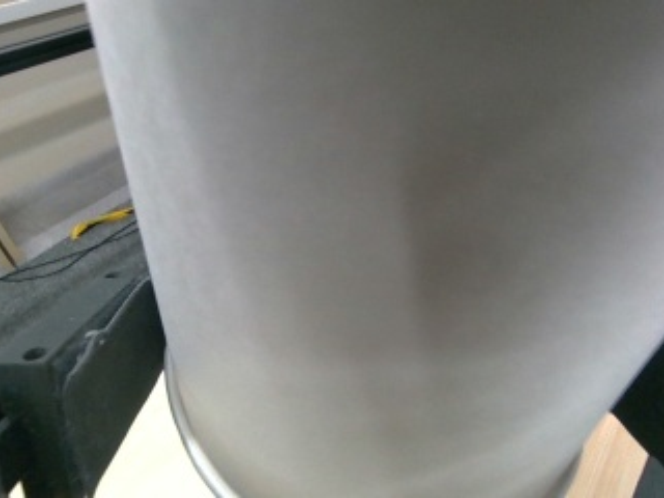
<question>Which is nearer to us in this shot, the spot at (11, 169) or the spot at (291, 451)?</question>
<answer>the spot at (291, 451)</answer>
